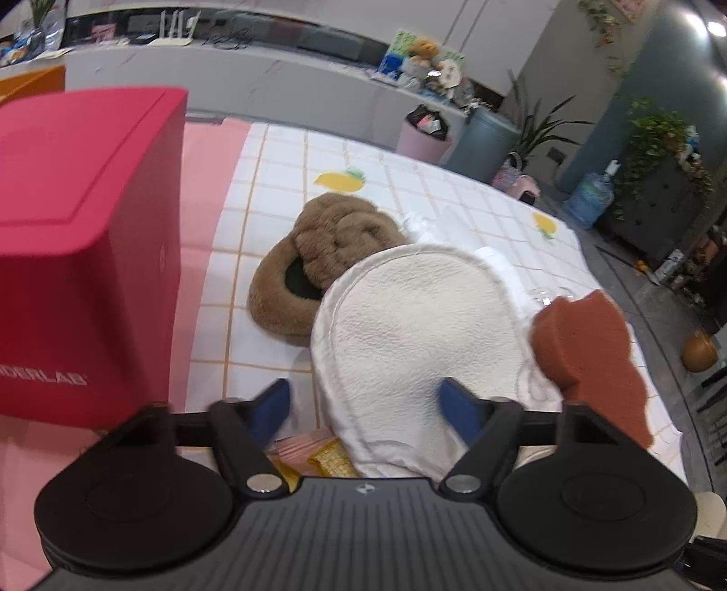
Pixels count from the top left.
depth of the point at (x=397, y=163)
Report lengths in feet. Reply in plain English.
1.3 feet or so.
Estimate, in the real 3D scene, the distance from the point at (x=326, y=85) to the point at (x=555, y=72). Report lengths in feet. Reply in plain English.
My estimate is 4.5 feet.
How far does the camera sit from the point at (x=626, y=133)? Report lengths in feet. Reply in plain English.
The camera is 5.6 feet from the point at (x=626, y=133).
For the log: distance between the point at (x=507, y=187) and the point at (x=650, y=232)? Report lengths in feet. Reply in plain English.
approx 6.5 feet
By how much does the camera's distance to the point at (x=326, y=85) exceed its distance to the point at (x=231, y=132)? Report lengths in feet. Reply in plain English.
It's 3.0 feet deeper.
